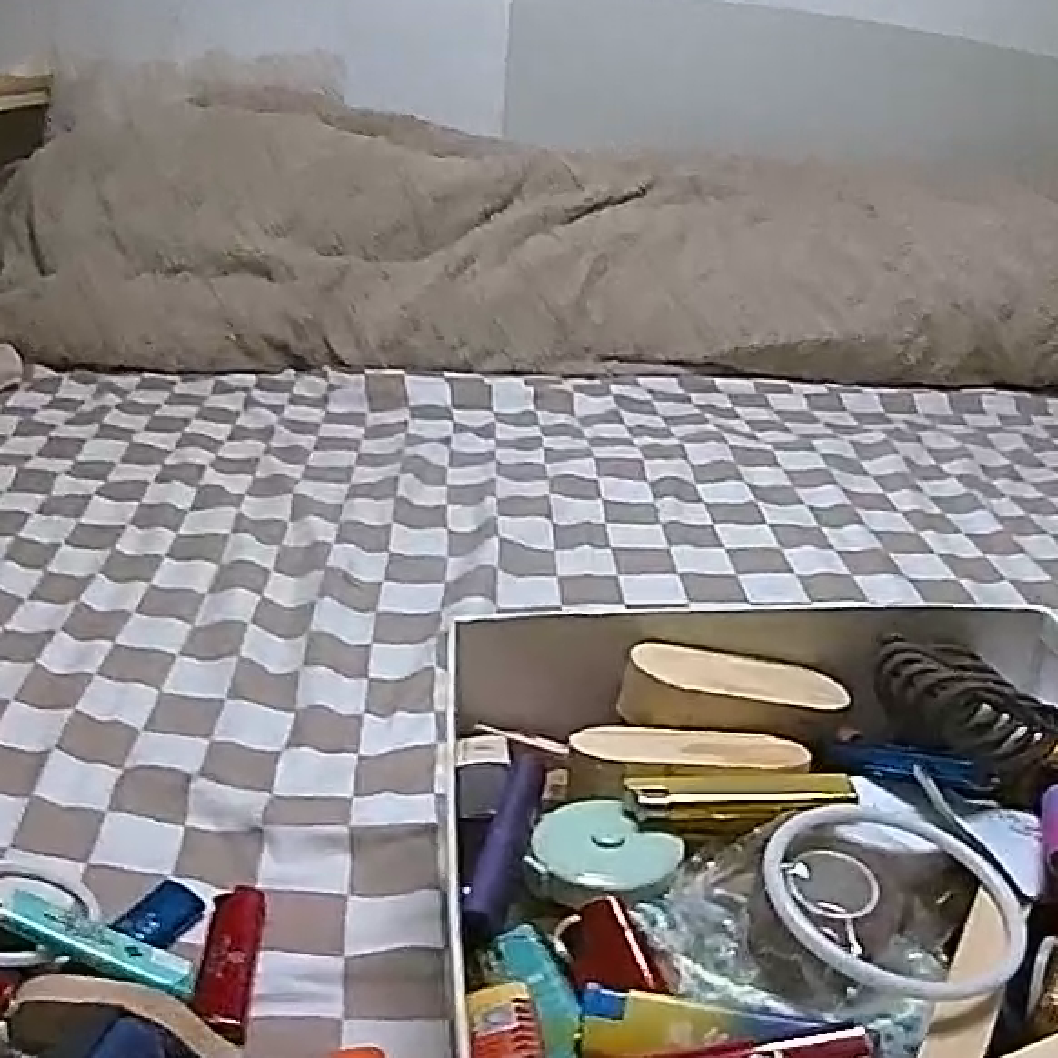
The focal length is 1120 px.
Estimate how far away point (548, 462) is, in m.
0.87
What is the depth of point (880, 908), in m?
0.33
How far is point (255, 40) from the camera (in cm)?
116.6
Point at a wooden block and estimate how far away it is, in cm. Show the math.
Location: (668, 682)
Edges: (622, 678), (843, 714)
Size in pixels = √((843 − 622)² + (714 − 678)²) = 224 px
Actual size ≈ 8.8 cm
Depth = focal length × actual size / size in pixels = 1120 × 8.8 / 224 = 44.0 cm
